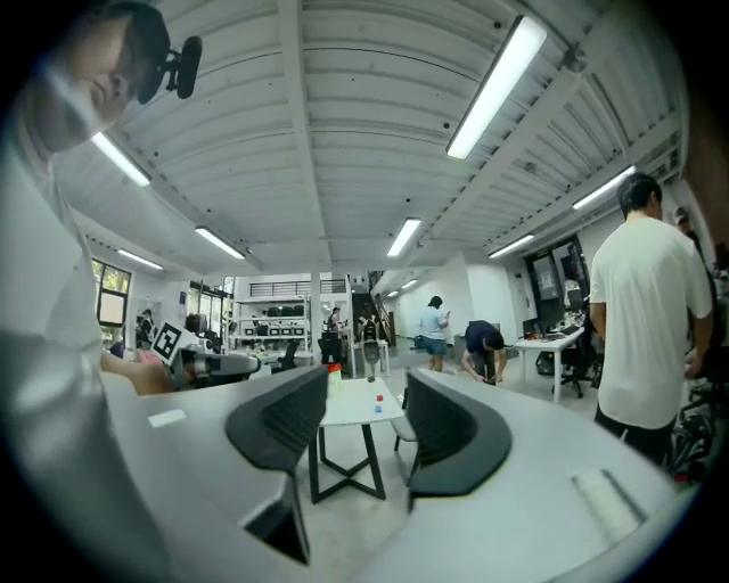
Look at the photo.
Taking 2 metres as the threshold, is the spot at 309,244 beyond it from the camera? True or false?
true
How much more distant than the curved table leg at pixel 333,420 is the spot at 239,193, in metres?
I can't see the curved table leg here.
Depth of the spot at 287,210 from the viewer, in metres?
around 2.34 metres
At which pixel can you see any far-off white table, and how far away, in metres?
355,411, 0.83 metres
